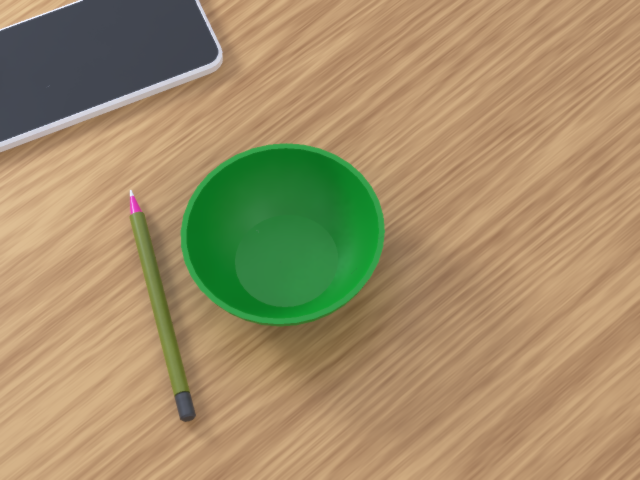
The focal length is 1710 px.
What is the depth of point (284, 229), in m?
0.92
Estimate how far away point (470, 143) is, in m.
0.94
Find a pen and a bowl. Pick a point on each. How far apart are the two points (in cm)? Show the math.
Pen: at (161, 312), depth ≈ 89.3 cm
Bowl: at (282, 234), depth ≈ 91.6 cm
Offset across the image ≈ 7.5 cm
Depth offset = 91.6 − 89.3 = 2.3 cm
Total distance = √(offset across the image² + depth offset²) = √(7.5² + 2.3²) = 7.8 cm
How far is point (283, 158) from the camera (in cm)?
90.8
